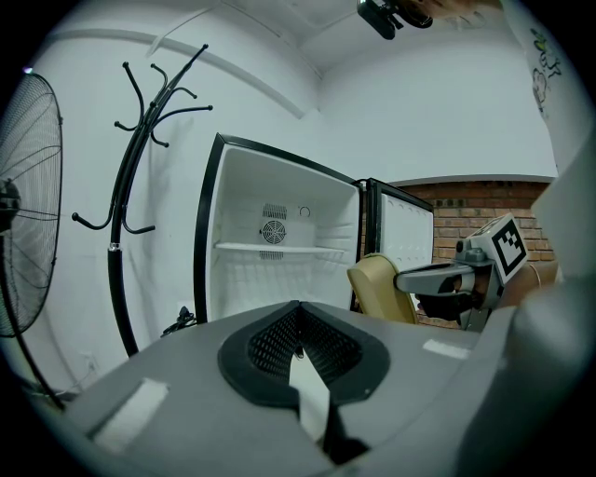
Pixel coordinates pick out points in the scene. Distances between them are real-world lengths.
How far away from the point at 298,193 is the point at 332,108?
117.2 cm

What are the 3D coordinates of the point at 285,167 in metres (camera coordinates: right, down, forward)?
(-0.032, -0.156, 0.302)

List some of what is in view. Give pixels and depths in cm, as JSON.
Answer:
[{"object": "container", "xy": [380, 288], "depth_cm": 17.2}]

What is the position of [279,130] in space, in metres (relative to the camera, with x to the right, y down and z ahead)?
(-0.135, -0.723, 0.835)

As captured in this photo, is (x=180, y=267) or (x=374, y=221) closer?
(x=374, y=221)

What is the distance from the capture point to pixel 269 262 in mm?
478

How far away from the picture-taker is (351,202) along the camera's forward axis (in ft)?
1.344

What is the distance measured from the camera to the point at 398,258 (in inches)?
15.45

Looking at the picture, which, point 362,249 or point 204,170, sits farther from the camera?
point 204,170

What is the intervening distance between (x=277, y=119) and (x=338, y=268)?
1.040 m

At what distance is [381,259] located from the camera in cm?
19.4

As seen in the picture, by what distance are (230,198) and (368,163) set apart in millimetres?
834

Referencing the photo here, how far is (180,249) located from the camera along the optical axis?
49.7 cm

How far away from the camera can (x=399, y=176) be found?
658 mm

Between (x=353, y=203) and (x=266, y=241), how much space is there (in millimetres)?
304

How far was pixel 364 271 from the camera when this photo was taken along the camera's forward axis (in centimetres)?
19.1

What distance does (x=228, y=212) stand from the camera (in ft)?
1.339
